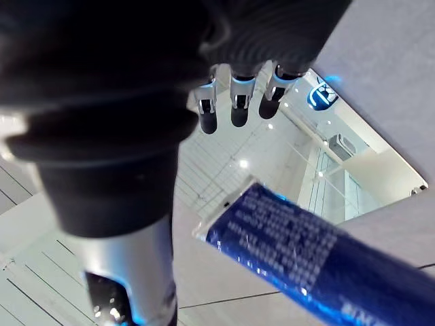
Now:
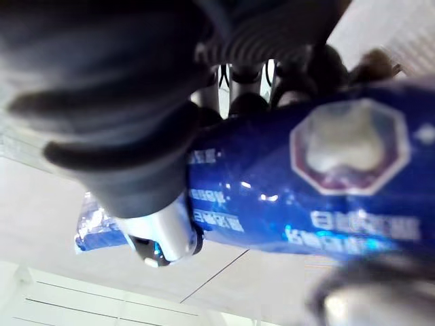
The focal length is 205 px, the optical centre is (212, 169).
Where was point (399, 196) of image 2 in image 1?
on the gripper
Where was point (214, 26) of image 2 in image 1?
on the gripper
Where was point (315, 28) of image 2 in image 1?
on the gripper
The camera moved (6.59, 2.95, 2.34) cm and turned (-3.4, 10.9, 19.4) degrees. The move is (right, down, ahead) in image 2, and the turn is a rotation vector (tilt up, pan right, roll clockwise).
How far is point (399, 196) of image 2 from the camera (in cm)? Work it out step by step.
In image 1: it moves with the camera, so can't triangulate
Estimated depth ≈ 4.8 cm
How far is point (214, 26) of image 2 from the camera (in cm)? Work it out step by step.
In image 1: it moves with the camera, so can't triangulate
Estimated depth ≈ 5.1 cm
